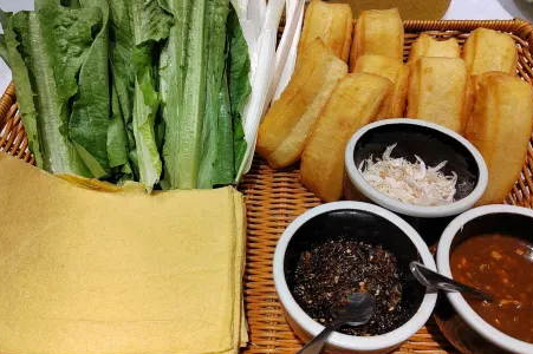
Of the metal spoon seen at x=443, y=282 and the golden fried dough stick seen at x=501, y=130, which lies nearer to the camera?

metal spoon

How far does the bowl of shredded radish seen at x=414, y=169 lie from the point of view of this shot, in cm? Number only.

41.1

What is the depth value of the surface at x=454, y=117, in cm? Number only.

42.6

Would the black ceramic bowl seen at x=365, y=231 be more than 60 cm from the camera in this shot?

No

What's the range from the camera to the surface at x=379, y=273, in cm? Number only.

35.8

